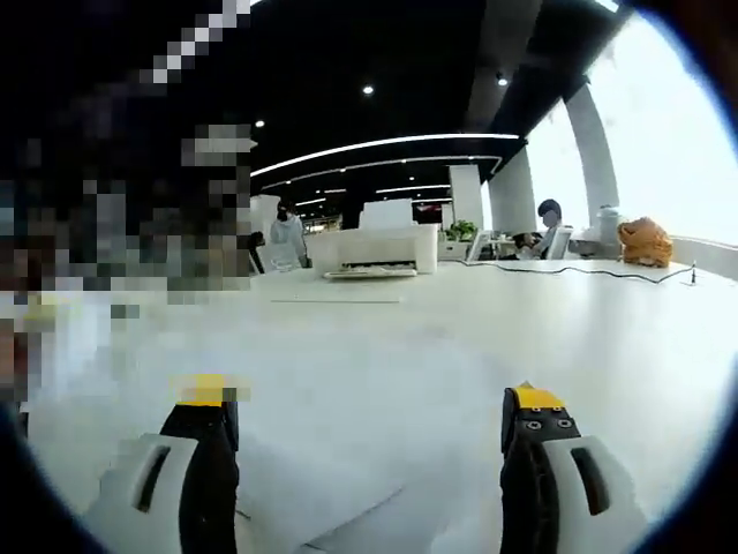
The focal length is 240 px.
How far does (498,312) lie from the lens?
0.326 metres

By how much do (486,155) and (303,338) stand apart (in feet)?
18.738

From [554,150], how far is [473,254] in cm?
299.0

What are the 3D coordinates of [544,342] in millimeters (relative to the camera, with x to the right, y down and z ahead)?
(191, 67, 208)

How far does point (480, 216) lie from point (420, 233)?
5.204 meters

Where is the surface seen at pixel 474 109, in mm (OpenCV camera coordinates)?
(1529, -2512, 2646)

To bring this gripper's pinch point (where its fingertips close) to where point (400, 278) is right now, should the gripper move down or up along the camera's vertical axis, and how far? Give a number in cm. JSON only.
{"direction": "up", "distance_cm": 6.1}

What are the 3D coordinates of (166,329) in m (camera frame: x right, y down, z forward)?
(-0.383, 0.092, 0.331)

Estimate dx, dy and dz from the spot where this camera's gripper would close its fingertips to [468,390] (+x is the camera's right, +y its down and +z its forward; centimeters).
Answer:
(6.4, 2.8, 3.3)

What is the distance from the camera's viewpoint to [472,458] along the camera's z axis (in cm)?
9.7

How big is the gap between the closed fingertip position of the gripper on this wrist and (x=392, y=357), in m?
0.108

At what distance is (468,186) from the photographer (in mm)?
4998

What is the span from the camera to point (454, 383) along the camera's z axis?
0.173 m

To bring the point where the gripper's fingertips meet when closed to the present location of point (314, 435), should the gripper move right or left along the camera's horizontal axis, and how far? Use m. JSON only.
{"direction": "left", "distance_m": 0.046}

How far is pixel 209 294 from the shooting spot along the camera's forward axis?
65.1 centimetres

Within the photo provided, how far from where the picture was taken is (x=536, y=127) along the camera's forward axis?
264.9cm

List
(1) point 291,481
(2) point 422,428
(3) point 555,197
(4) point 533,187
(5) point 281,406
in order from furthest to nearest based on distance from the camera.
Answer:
(4) point 533,187 > (3) point 555,197 > (5) point 281,406 > (2) point 422,428 > (1) point 291,481

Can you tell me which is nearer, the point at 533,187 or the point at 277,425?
the point at 277,425

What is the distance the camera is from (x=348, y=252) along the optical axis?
0.777 metres

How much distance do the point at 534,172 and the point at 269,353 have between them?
4643mm

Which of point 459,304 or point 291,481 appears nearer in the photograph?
point 291,481

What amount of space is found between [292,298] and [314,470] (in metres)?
0.466

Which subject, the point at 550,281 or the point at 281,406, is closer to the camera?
the point at 281,406

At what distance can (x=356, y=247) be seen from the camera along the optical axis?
763 millimetres

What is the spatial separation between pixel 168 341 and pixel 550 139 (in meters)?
4.240

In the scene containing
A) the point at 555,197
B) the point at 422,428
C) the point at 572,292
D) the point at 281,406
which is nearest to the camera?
the point at 422,428

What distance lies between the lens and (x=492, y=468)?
0.281ft
